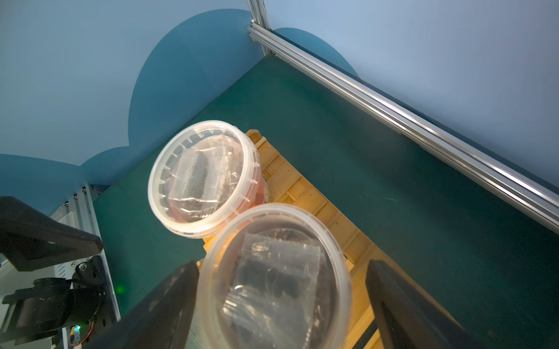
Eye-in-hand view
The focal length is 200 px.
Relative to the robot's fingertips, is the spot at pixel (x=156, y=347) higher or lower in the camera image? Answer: The spot at pixel (x=156, y=347) is lower in the camera image.
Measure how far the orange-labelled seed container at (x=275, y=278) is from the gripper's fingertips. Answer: 1.0 centimeters away.
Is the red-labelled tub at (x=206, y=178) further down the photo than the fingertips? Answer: No.
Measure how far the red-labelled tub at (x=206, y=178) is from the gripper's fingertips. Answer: 6.5 centimeters away.
